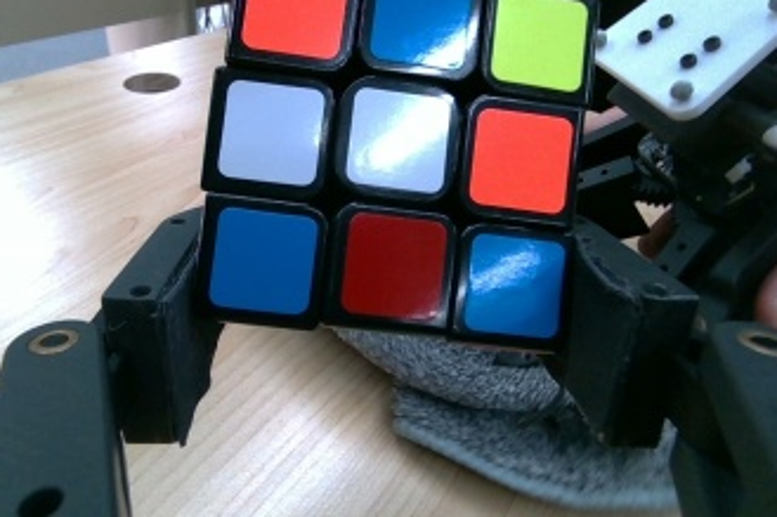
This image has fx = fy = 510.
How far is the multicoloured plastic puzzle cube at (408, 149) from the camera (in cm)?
8.7
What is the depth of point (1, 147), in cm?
34.7
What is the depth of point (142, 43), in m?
1.832
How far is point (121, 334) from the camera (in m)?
0.072
